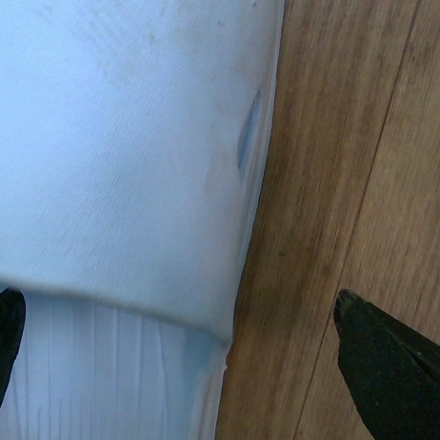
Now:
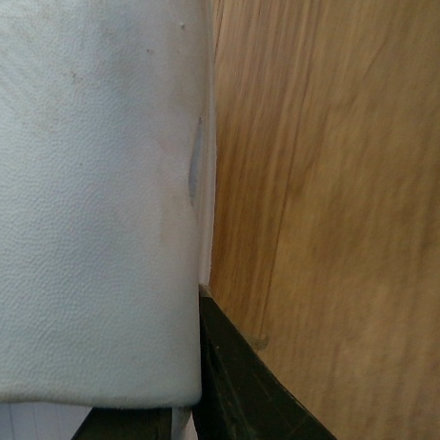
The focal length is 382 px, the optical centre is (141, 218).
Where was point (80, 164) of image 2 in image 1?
moved
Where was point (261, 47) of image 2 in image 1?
out of view
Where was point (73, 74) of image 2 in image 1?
moved
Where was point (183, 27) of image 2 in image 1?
moved
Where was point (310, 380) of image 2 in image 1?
hidden
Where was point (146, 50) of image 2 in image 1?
moved
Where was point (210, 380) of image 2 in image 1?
on the gripper
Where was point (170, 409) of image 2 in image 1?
on the gripper
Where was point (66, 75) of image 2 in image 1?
moved
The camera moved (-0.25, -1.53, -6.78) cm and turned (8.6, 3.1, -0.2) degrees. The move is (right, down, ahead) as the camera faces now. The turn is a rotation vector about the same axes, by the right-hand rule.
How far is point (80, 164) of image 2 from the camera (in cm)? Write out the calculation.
In image 1: it moved, so can't triangulate
Depth by eye ~ 6.0 cm
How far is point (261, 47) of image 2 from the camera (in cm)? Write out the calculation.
In image 1: out of view, so can't triangulate
Depth by eye ~ 18.7 cm
